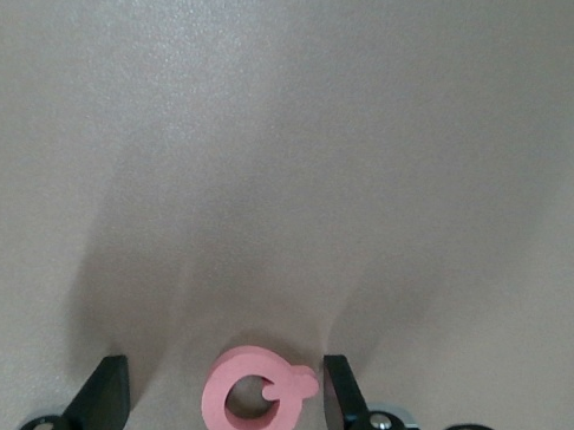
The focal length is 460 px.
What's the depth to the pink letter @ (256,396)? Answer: 15.6 centimeters.
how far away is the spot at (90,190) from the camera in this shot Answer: 14.7 centimeters.
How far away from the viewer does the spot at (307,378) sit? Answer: 15.1 centimeters.
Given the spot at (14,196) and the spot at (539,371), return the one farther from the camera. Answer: The spot at (539,371).
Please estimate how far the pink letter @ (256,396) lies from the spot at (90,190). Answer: 8.9 centimeters.
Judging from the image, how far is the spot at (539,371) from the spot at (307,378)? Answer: 8.6 centimeters.
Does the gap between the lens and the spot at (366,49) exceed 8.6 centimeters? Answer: Yes.
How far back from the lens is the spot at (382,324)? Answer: 16.3 centimeters.
